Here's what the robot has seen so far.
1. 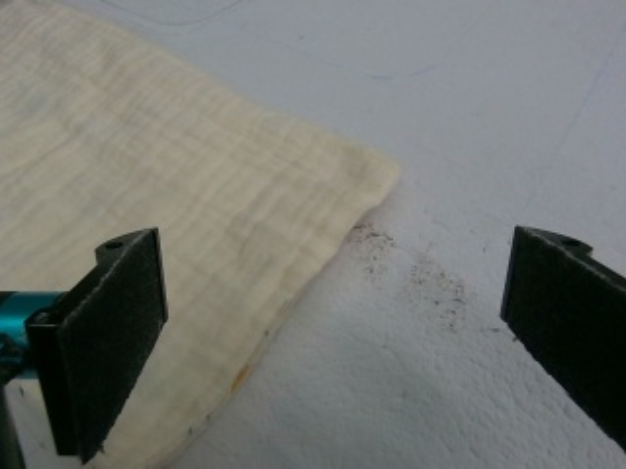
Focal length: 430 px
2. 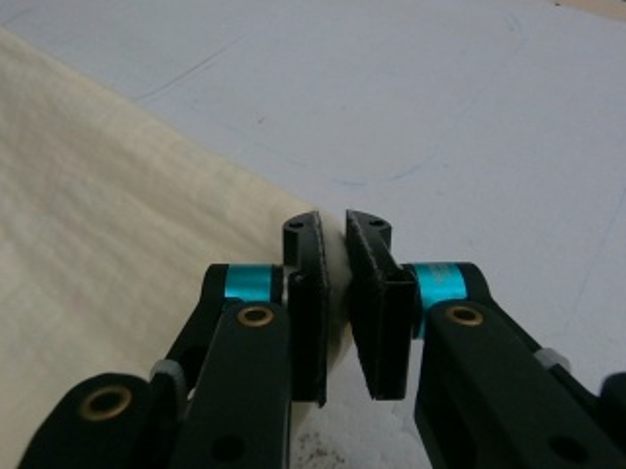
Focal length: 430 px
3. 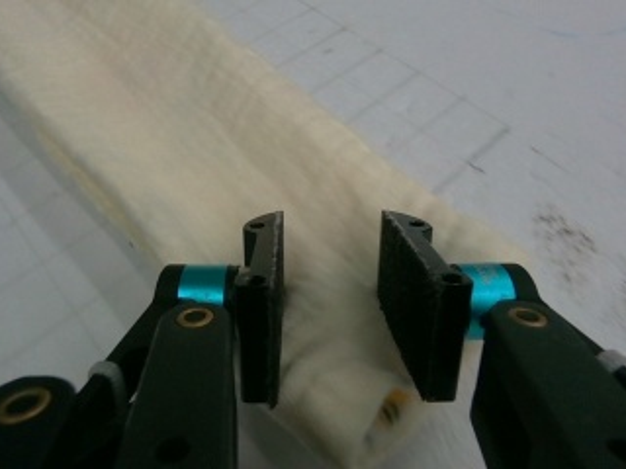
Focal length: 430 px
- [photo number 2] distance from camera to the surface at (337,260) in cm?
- 10 centimetres
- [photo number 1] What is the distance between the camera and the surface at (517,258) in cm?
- 9 centimetres
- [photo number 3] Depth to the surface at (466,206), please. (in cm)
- 13 centimetres
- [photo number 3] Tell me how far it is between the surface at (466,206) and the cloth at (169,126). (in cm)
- 9 centimetres
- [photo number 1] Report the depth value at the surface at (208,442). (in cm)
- 12 centimetres
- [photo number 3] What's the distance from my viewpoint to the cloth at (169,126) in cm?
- 13 centimetres
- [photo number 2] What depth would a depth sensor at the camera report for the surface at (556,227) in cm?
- 16 centimetres
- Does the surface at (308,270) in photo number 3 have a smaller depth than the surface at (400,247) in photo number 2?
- yes
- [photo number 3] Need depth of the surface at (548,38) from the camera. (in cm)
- 18 centimetres
